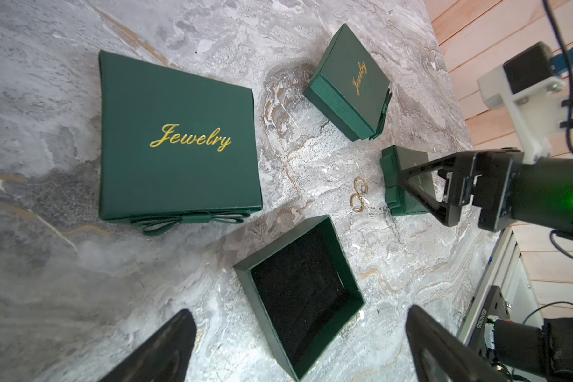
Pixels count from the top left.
> Suppose the image is cut in two down the middle and only the right piece is saved. Is the part of the smaller green box located at (399, 158) in the saved piece? Return JSON.
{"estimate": "yes"}
> If the smaller green box located at (399, 158) gets towed away from the middle of the image, which side goes last, right or left? Return JSON.
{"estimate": "left"}
